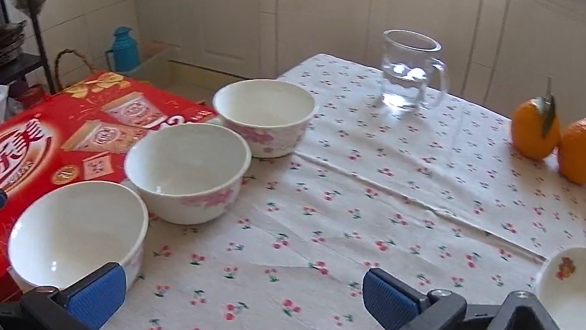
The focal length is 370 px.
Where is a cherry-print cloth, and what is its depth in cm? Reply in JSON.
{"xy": [430, 197], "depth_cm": 34.6}
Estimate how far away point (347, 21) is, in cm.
118.4
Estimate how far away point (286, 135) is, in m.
0.359
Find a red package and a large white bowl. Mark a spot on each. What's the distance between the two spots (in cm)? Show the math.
Red package: at (61, 141), depth ≈ 49.6 cm
Large white bowl: at (187, 170), depth ≈ 36.1 cm
Difference in the image plane ≈ 22.1 cm
Depth difference = 49.6 − 36.1 = 13.5 cm
Straight-line distance = √(difference in the image plane² + depth difference²) = √(22.1² + 13.5²) = 25.9 cm
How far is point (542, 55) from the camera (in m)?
0.810
